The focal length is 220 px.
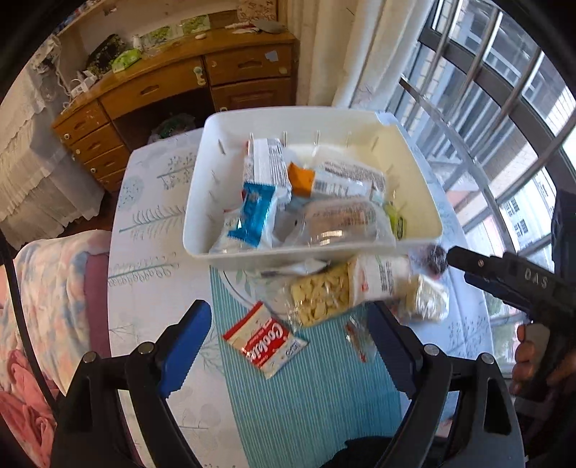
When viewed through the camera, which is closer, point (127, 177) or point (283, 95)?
point (127, 177)

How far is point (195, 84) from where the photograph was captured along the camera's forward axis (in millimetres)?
651

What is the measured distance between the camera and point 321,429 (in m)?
0.23

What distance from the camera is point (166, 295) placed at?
293mm

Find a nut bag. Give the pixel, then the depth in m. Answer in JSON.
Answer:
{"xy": [356, 293], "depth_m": 0.253}

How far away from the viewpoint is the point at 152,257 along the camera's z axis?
0.31m

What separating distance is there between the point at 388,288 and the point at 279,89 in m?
0.87

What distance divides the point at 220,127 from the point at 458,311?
20.31 inches

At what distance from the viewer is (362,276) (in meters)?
0.26

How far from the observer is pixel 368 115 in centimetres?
32.2

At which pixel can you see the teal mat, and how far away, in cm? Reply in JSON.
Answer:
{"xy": [317, 396], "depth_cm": 24.6}

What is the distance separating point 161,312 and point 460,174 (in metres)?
0.66

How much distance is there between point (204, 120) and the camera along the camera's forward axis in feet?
3.79

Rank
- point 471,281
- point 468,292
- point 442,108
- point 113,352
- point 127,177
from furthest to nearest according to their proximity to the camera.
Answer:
point 442,108, point 127,177, point 468,292, point 113,352, point 471,281

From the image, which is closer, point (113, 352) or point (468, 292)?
point (113, 352)

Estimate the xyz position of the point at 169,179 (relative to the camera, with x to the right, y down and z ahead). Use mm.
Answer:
(-225, -125, 371)

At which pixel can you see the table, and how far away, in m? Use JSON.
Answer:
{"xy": [151, 223], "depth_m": 0.336}

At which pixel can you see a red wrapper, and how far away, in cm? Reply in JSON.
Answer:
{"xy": [356, 340], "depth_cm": 27.1}

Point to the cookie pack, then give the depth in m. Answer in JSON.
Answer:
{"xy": [264, 343], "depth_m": 0.261}

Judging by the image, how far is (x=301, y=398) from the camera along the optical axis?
245 millimetres

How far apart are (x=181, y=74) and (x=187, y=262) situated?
77.7 centimetres

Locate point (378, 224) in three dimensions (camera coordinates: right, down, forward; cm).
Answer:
(10.7, -2.2, 24.1)
